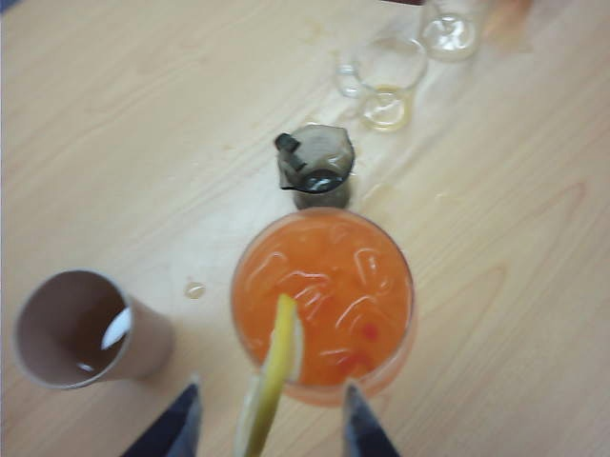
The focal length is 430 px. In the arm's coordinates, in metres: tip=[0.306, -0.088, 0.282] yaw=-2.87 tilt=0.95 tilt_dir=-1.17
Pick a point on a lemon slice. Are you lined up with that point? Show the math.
Lemon slice: pixel (280, 367)
Where the gripper would land if lowered vertically: (317, 413)
Error right in the image ~ -0.003 m
Error up in the image ~ 0.010 m
Image right, in the arm's axes = (cos(yaw), sin(yaw)) = (cos(-2.87), sin(-2.87)) = (-0.963, -0.268)
Image up, in the arm's axes = (-sin(yaw), cos(yaw)) = (0.268, -0.963)
Move = error right * image right + error up * image up = -0.003 * (-0.963, -0.268) + 0.010 * (0.268, -0.963) = (0.006, -0.009) m
Target = tip + move = (0.306, -0.088) + (0.006, -0.009) = (0.312, -0.097) m
Length of the move = sqrt(0.006**2 + (-0.009)**2) = 0.011 m
Lined up (within 0.02 m)? 0.011 < 0.02, so yes
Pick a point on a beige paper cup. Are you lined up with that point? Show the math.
Beige paper cup: pixel (83, 333)
Where the gripper would land if lowered vertically: (317, 413)
Error right in the image ~ -0.195 m
Error up in the image ~ 0.055 m
Image right, in the arm's axes = (cos(yaw), sin(yaw)) = (cos(-2.87), sin(-2.87)) = (-0.963, -0.268)
Image up, in the arm's axes = (-sin(yaw), cos(yaw)) = (0.268, -0.963)
Move = error right * image right + error up * image up = -0.195 * (-0.963, -0.268) + 0.055 * (0.268, -0.963) = (0.203, -0.001) m
Target = tip + move = (0.306, -0.088) + (0.203, -0.001) = (0.509, -0.089) m
Length of the move = sqrt(0.203**2 + (-0.001)**2) = 0.203 m
Lined up (within 0.02 m)? 0.203 >= 0.02, so no
